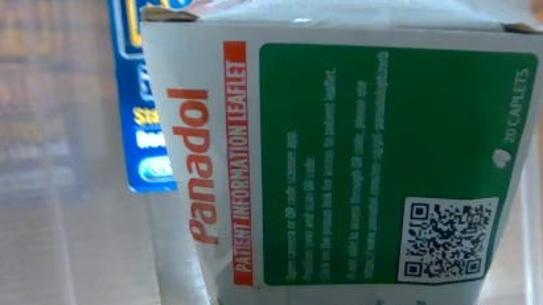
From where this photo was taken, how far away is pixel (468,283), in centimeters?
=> 6.0 cm.
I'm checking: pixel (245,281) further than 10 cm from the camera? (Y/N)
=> N
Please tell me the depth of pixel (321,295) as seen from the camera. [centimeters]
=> It's about 6.4 cm away.
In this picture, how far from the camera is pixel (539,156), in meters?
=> Around 0.193 m.
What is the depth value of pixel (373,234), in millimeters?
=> Maybe 59 mm.
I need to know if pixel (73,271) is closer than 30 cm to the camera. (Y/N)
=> Y
